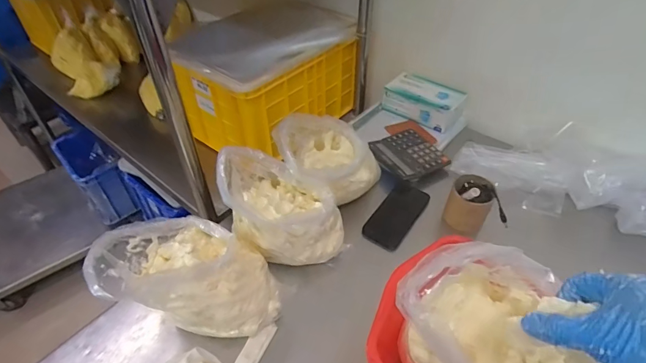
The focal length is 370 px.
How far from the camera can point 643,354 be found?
0.223m

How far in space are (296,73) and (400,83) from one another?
0.309 m

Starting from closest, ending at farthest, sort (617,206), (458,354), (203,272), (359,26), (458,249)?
(458,354), (458,249), (203,272), (617,206), (359,26)

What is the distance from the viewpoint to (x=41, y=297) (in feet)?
5.311

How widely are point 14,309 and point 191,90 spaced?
1373 millimetres

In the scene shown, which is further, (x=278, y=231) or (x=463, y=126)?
(x=463, y=126)

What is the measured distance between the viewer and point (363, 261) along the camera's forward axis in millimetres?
727

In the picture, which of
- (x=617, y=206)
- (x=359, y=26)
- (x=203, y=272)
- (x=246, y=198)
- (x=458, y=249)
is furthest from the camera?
(x=359, y=26)

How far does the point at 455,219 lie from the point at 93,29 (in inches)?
65.15

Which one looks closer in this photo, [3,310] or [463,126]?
[463,126]

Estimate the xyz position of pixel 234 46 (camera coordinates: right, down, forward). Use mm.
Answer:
(-243, -373, 1018)

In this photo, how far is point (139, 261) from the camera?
565mm

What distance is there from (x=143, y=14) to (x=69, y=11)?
133.0 centimetres

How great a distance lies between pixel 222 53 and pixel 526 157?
2.607 feet

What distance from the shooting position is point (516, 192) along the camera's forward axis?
2.715ft

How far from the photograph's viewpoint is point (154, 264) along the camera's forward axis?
557 mm

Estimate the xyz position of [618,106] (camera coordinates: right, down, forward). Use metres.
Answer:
(0.810, -0.208, 1.028)

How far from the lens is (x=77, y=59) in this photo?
4.863 ft

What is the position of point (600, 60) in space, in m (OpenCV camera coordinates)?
(0.784, -0.344, 1.057)

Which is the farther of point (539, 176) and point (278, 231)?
point (539, 176)

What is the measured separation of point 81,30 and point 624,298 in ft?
6.238

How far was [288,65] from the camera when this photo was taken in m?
0.907

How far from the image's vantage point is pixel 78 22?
153.4 cm
